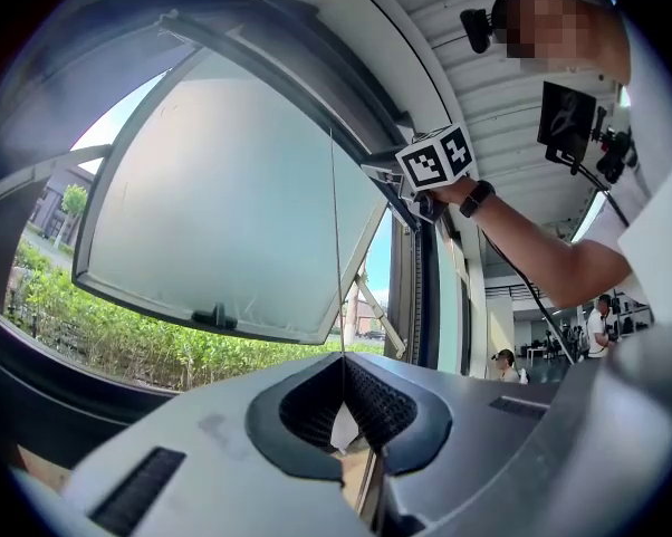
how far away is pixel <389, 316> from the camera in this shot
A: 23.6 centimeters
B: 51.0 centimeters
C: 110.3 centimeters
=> B
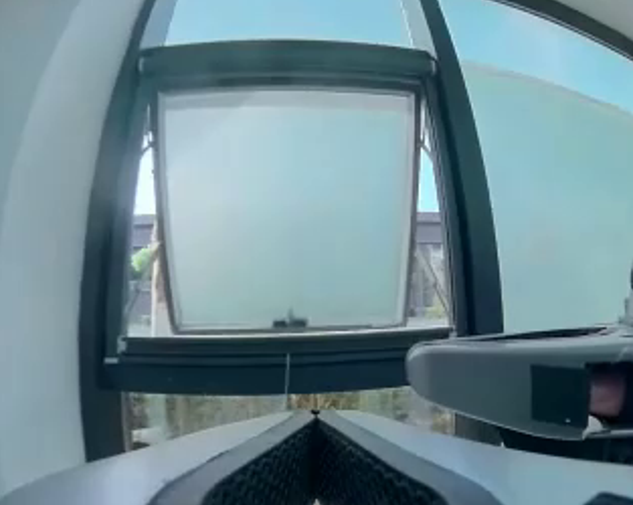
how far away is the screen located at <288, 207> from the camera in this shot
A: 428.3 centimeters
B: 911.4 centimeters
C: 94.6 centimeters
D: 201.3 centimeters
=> C
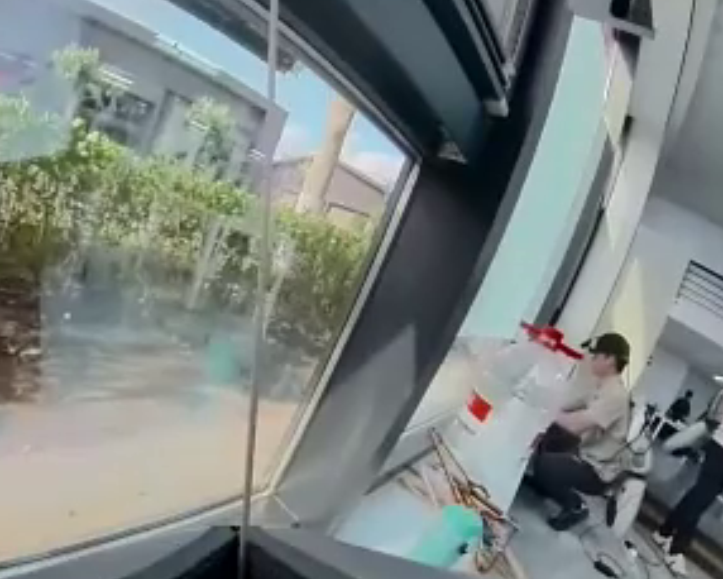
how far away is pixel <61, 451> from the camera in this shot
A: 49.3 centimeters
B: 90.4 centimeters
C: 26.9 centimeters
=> C
